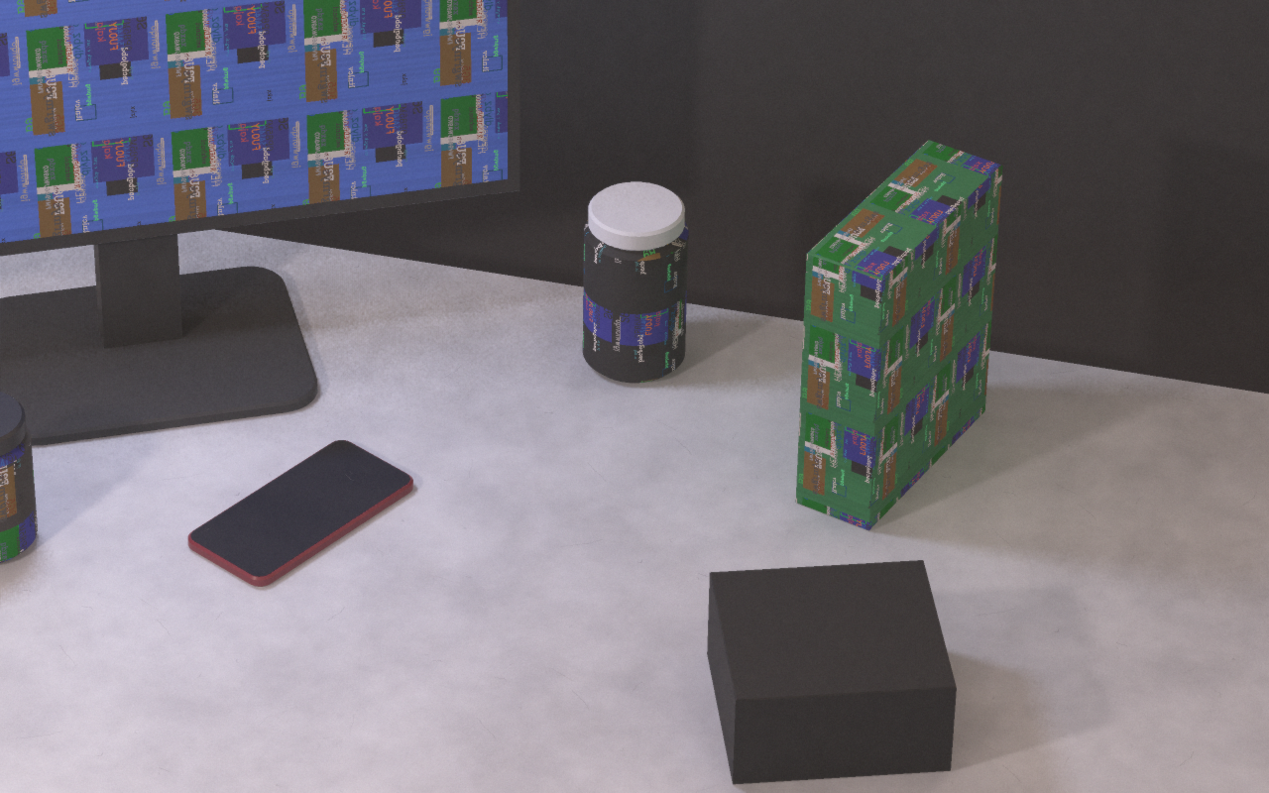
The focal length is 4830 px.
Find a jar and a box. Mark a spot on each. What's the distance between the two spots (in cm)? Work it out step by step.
Jar: pixel (634, 283), depth ≈ 329.4 cm
Box: pixel (897, 333), depth ≈ 314.9 cm
Offset across the image ≈ 17.5 cm
Depth offset = 329.4 - 314.9 = 14.5 cm
Straight-line distance = √(offset across the image² + depth offset²) = √(17.5² + 14.5²) = 22.7 cm
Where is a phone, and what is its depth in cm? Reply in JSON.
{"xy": [299, 512], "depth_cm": 321.3}
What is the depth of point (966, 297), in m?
3.231
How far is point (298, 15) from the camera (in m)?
3.227
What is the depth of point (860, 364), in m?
3.147
